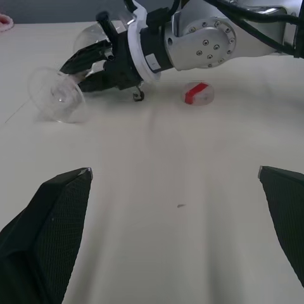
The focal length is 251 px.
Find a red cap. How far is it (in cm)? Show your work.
Pixel: (195, 91)
Endpoints: (184, 93), (214, 93)
Apparent size = 214 - 184 = 30 px
True size: about 3.7 cm
Distance = focal length * true size / apparent size = 251 * 3.7 / 30 = 31.0 cm
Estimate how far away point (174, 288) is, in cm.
15.1
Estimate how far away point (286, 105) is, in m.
0.287
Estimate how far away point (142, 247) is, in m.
0.172
